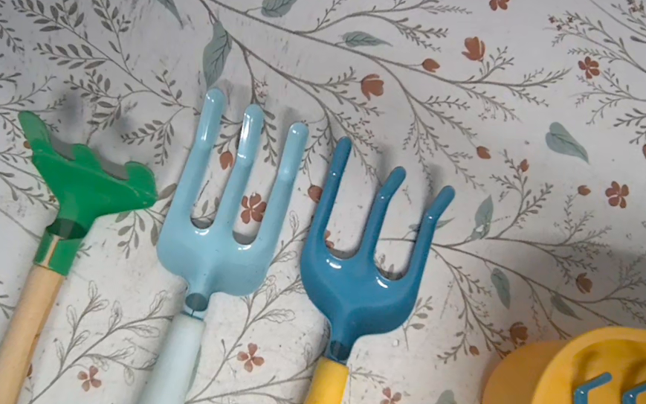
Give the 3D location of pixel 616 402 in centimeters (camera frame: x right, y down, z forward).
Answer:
(17.1, 11.2, 31.5)

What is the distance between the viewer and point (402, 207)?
0.309 m

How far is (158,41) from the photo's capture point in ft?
0.961

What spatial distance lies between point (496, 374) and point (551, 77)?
7.17 inches

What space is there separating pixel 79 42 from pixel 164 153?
80 millimetres

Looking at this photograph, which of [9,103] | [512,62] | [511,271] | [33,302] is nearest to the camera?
[33,302]

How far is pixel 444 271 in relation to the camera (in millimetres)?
308

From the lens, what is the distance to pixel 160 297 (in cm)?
26.6

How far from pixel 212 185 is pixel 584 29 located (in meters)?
0.267

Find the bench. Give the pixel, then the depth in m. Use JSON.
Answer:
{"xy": [557, 6], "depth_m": 0.360}

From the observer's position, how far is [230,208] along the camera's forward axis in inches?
10.95

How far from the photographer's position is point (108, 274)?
0.861 ft

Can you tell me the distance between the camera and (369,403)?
0.283 meters

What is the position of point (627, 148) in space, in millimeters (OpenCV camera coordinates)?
(194, -32, 352)

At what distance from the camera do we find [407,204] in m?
0.310

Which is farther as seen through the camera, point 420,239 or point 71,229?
point 420,239

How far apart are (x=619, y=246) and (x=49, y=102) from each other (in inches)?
13.99

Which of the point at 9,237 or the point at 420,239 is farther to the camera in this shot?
the point at 420,239
